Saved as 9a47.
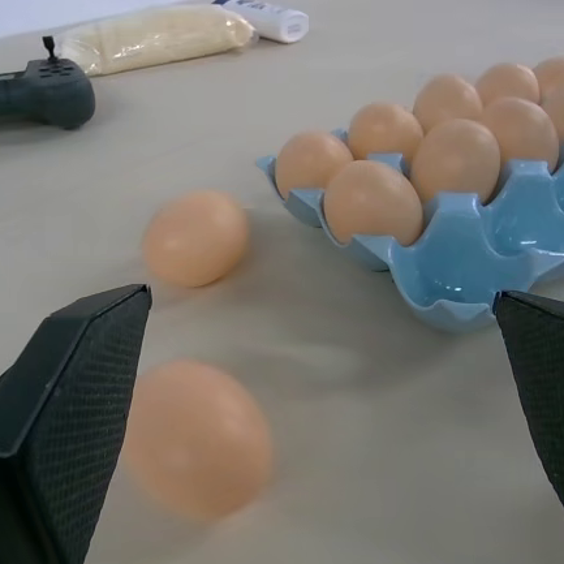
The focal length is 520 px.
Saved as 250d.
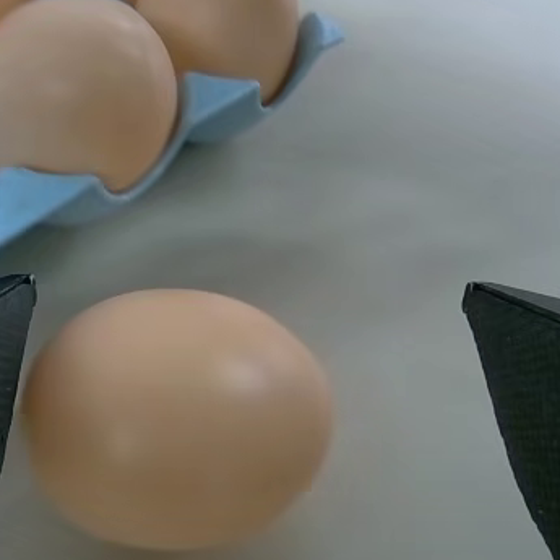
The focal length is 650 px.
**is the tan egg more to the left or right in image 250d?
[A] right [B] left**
B

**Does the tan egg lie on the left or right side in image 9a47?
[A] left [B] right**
A

